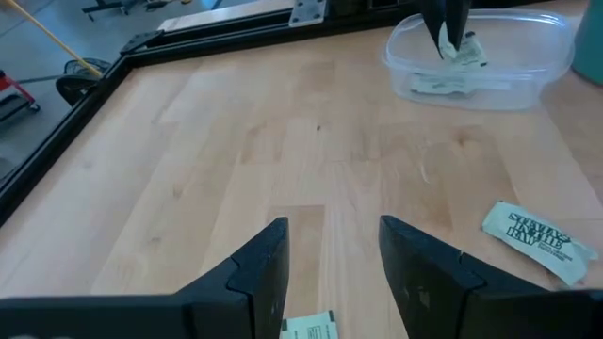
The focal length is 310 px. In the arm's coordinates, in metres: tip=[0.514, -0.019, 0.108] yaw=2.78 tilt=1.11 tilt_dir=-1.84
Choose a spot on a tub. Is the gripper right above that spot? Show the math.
Tub: pixel (513, 87)
Where the gripper would land: (355, 321)
Gap right in the image ≈ 0.171 m
Gap up in the image ≈ 0.191 m
Image right, in the arm's axes = (cos(yaw), sin(yaw)) = (cos(2.78), sin(2.78)) = (-0.935, 0.354)
Image up, in the arm's axes = (-sin(yaw), cos(yaw)) = (-0.354, -0.935)
Move = gap right × image right + gap up × image up = 0.171 × (-0.935, 0.354) + 0.191 × (-0.354, -0.935) = (-0.227, -0.118) m
Goal = tip + move = (0.514, -0.019) + (-0.227, -0.118) = (0.287, -0.137) m
Distance to move = √((-0.227)² + (-0.118)²) = 0.256 m
Lined up (within 0.02 m)? 0.256 ≥ 0.02, so no
